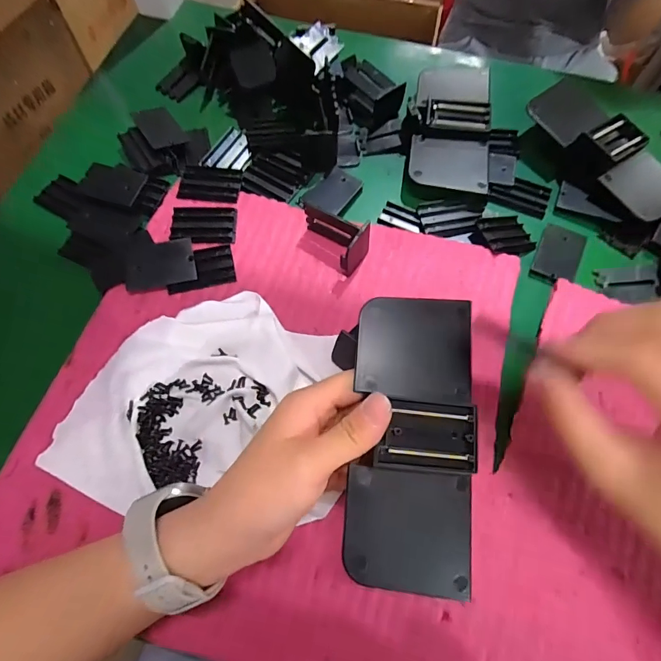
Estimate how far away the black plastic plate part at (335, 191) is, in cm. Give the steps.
Edges: (338, 167), (304, 206)
True span ≈ 4.7 cm
Span in pixels = sqrt((338 - 304)^2 + (206 - 167)^2) = 52 px
Focal length ≈ 410 px
Depth = focal length * true span / span in pixels = 410 * 4.7 / 52 = 37.1 cm
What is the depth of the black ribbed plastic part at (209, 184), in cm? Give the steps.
Edges: (179, 181), (240, 189)
True span ≈ 5.6 cm
Span in pixels = sqrt((240 - 179)^2 + (189 - 181)^2) = 62 px
Depth = focal length * true span / span in pixels = 410 * 5.6 / 62 = 37.0 cm
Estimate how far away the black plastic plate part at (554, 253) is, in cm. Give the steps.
Edges: (567, 228), (549, 281)
True span ≈ 4.8 cm
Span in pixels = sqrt((567 - 549)^2 + (281 - 228)^2) = 56 px
Depth = focal length * true span / span in pixels = 410 * 4.8 / 56 = 35.1 cm
